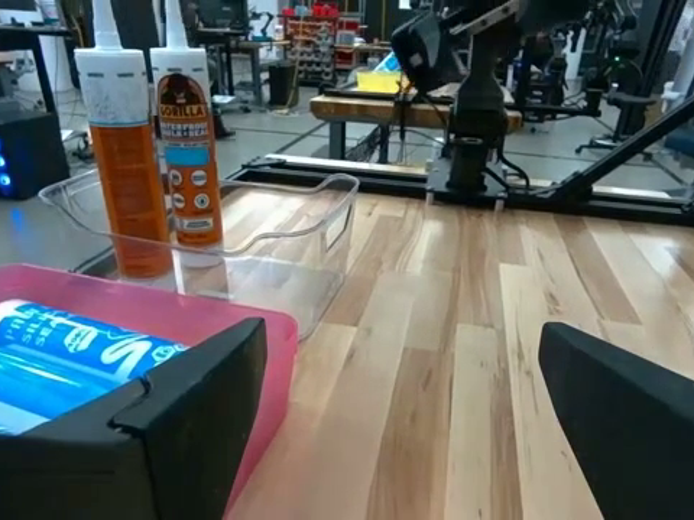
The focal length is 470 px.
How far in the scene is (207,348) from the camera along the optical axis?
8.7 centimetres

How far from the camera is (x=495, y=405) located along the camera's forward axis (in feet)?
1.122

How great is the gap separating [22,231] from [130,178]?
2647mm

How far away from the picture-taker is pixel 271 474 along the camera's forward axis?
0.290 m

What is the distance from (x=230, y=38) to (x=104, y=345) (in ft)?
15.677

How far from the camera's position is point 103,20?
14.88 inches

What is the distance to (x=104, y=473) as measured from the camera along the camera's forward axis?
0.052 metres

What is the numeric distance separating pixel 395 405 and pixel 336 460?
0.065m

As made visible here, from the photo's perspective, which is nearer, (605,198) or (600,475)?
(600,475)

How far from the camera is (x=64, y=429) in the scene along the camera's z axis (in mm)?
59

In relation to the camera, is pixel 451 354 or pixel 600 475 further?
pixel 451 354

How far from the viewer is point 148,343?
32.9 cm

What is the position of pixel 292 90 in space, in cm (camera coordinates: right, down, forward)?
(-51.8, -164.3, 457.3)

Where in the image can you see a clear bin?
(284, 246)

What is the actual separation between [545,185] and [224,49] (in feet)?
14.721

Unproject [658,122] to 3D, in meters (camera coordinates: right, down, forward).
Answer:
(0.442, -0.196, 0.637)

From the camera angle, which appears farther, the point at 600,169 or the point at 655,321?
the point at 600,169

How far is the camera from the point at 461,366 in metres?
0.384
